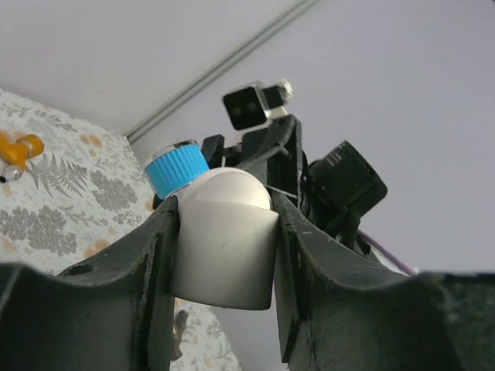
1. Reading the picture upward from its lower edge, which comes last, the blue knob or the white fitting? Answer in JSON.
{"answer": "the blue knob"}
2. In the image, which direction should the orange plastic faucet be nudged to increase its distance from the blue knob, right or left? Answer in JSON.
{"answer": "left"}
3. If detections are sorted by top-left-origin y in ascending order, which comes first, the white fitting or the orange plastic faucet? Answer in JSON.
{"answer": "the orange plastic faucet"}
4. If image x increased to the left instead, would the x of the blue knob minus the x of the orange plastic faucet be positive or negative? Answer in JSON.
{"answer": "negative"}
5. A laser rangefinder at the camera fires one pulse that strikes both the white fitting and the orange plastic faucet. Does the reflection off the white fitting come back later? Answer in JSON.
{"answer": "no"}
